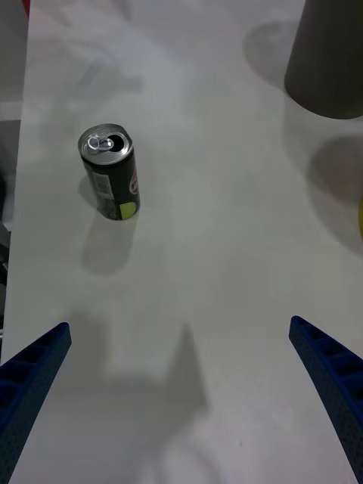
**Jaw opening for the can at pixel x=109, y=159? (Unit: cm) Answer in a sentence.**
The span of the can at pixel x=109, y=159 from edge to edge is 4.7 centimetres.

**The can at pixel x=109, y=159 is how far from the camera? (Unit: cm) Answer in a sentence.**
The can at pixel x=109, y=159 sits 27.2 centimetres from the camera.

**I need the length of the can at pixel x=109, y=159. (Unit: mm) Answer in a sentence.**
At its longest, the can at pixel x=109, y=159 measures roughly 109 millimetres.

